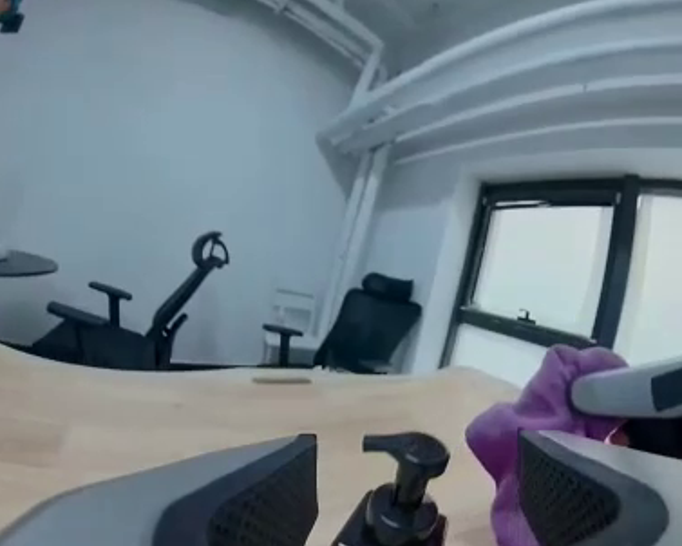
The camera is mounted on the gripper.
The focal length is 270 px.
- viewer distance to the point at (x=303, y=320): 88.4in
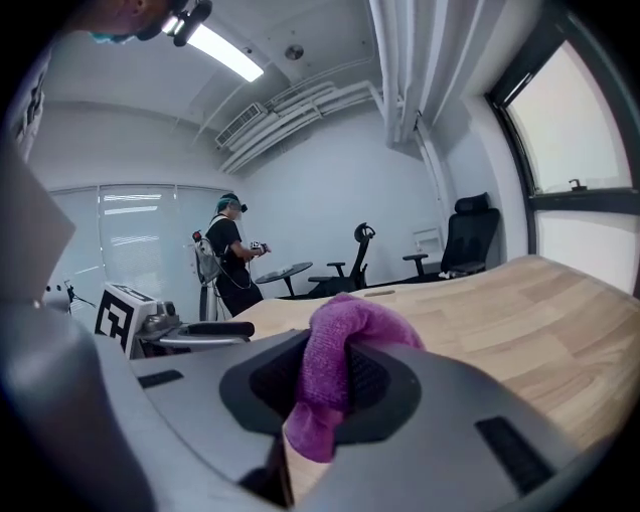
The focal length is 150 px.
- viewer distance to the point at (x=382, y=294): 20.8in
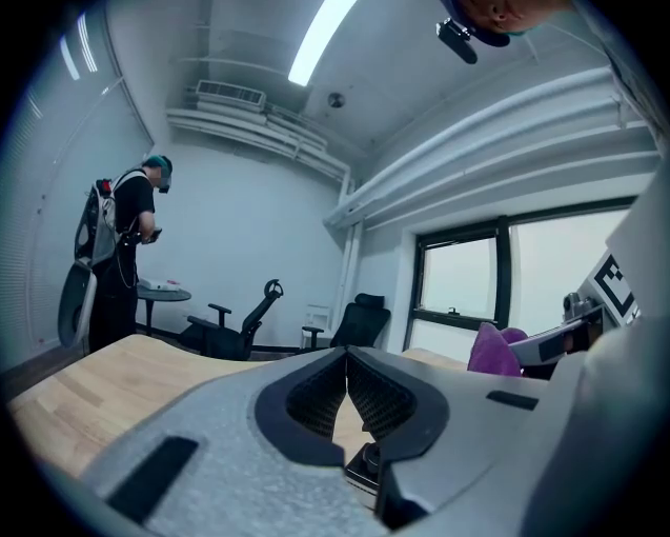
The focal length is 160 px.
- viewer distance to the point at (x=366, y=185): 55.8in
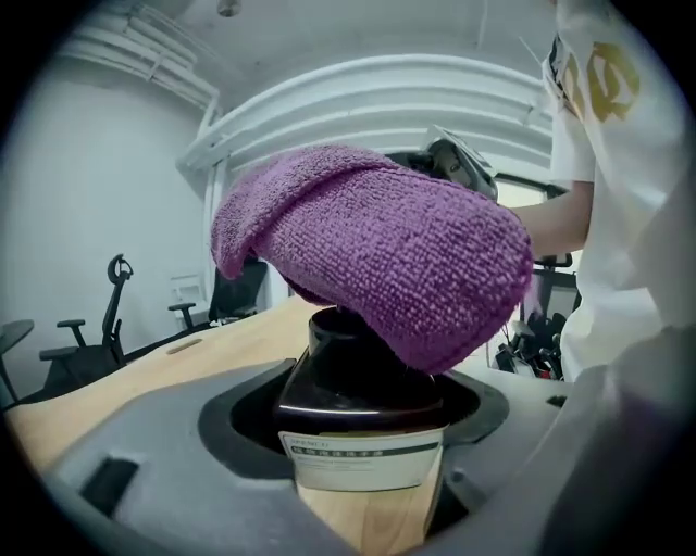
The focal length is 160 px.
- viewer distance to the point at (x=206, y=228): 52.2in
